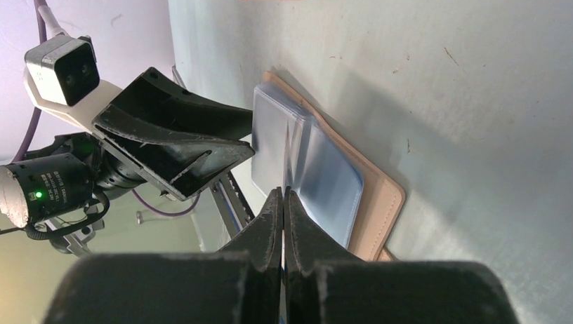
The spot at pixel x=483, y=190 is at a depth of 10.7 centimeters.
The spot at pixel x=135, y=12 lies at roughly 70.3 centimeters from the camera.
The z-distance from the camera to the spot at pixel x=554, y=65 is 8.2 centimeters.
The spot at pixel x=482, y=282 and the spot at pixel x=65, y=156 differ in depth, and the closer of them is the spot at pixel x=482, y=282.
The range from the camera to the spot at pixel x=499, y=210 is 10.3 centimeters.
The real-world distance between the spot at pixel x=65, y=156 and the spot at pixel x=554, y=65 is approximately 35.3 centimeters.
